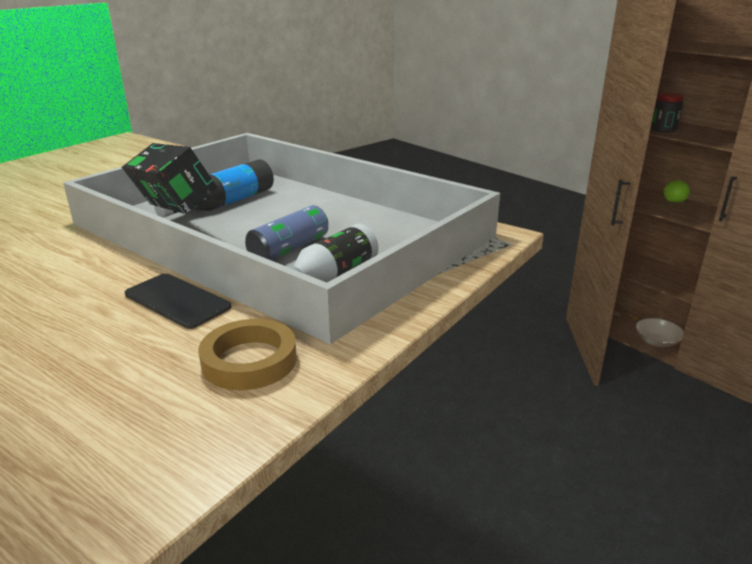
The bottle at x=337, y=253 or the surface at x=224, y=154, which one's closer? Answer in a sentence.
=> Between the surface at x=224, y=154 and the bottle at x=337, y=253, the one more in the foreground is the bottle at x=337, y=253.
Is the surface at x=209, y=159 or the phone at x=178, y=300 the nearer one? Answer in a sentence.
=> Comparing how far the surface at x=209, y=159 and the phone at x=178, y=300 are from the camera, the nearer is the phone at x=178, y=300.
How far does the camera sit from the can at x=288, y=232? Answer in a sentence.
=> Measured from the camera, the can at x=288, y=232 is 0.92m away.
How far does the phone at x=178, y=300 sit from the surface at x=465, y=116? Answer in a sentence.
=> Going straight from the surface at x=465, y=116 to the phone at x=178, y=300 covers 3.88m.
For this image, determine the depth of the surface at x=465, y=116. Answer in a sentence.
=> Along the camera's viewing axis, the surface at x=465, y=116 is 4.40m out.
